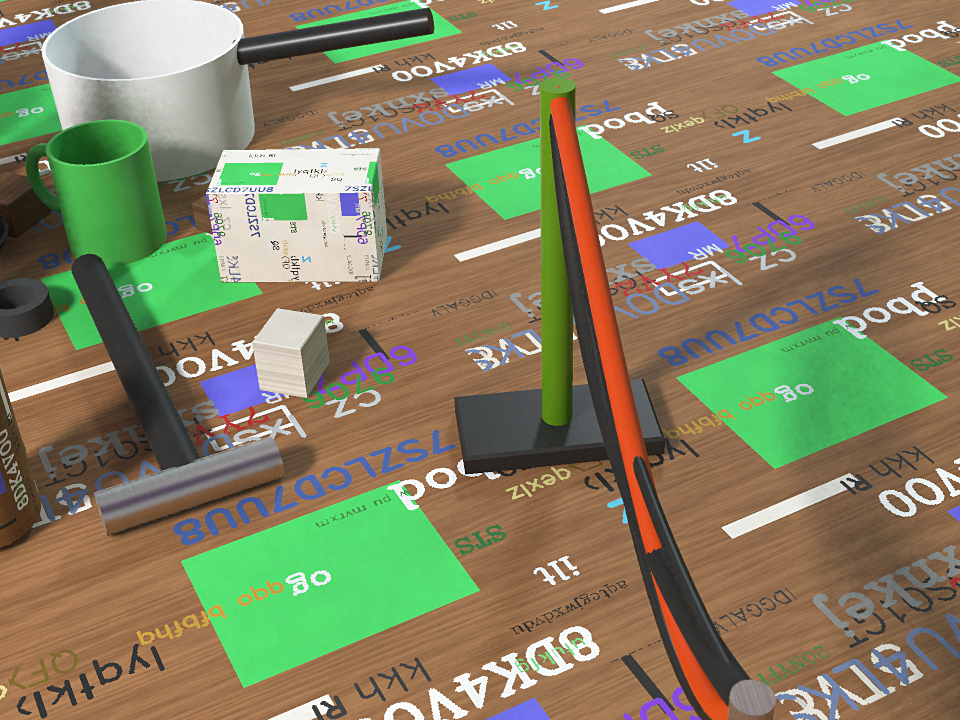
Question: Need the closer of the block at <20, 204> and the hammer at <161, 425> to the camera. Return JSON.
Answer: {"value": "hammer"}

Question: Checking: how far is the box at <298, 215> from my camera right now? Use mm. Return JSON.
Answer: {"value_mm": 986}

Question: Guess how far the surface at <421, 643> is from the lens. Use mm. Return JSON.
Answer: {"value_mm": 733}

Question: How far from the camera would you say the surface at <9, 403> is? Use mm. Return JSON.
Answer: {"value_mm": 774}

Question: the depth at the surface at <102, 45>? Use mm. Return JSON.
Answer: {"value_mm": 1229}

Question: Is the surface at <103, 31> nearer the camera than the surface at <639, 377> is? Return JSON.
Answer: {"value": false}

